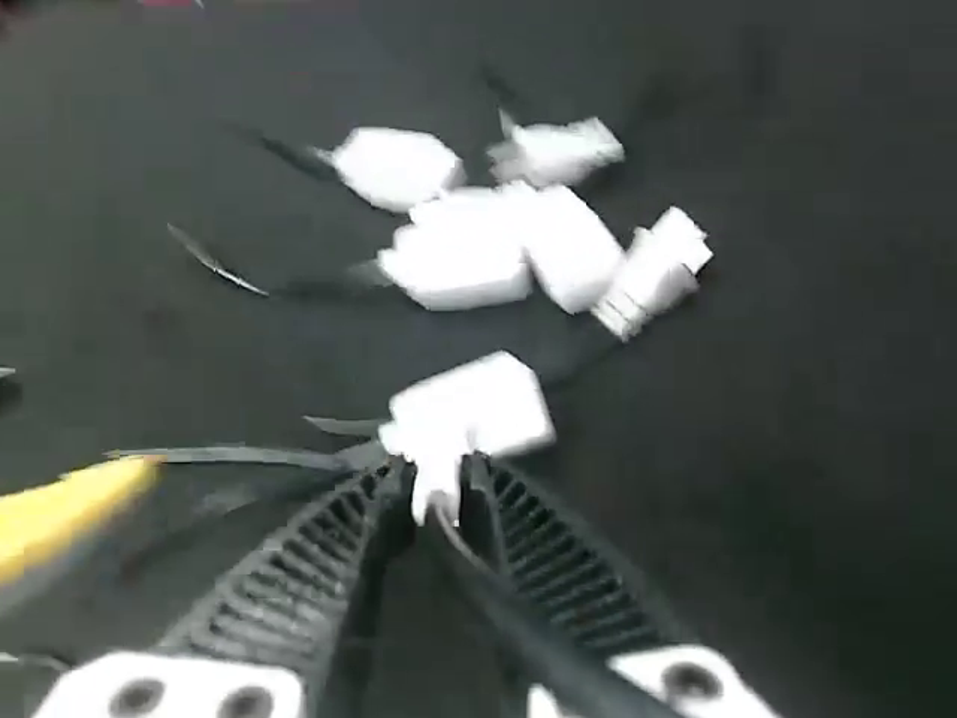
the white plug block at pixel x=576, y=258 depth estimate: 265 millimetres
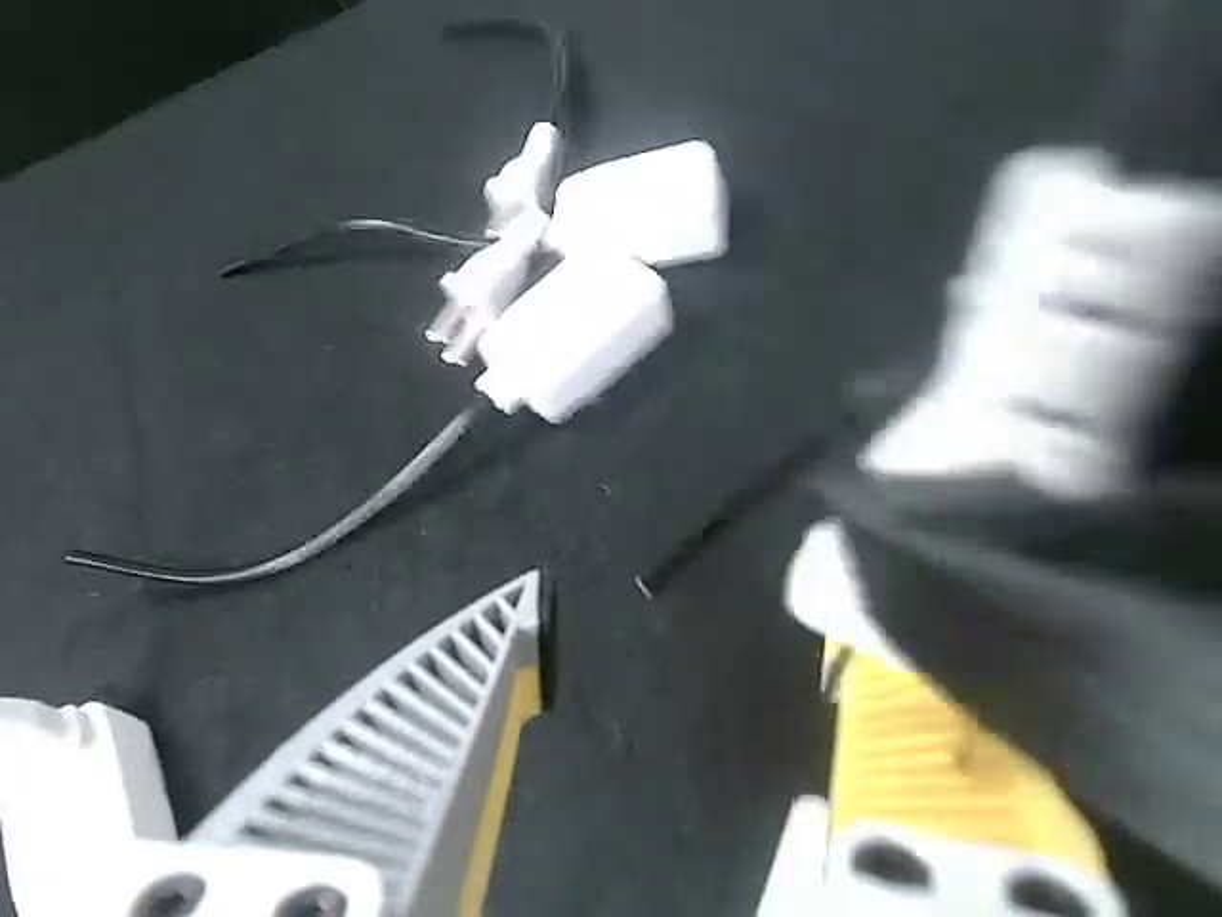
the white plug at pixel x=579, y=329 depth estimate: 252 millimetres
